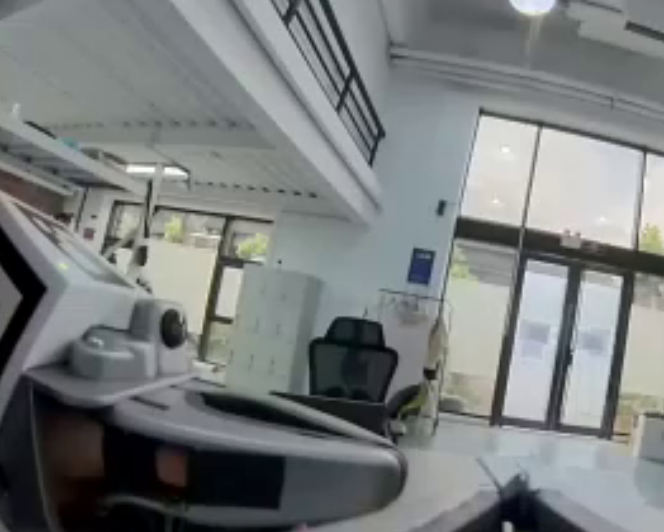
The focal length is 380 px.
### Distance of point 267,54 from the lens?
100.5 inches.

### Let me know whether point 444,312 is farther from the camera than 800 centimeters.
No.

